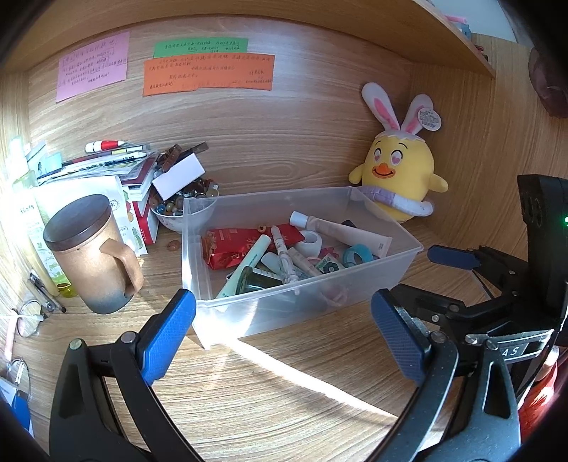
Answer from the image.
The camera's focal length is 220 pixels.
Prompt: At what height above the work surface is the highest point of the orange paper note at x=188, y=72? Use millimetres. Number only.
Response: 266

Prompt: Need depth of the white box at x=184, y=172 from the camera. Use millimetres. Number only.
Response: 270

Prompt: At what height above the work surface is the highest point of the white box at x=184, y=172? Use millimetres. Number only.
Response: 115

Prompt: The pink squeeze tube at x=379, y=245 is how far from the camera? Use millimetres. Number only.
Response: 276

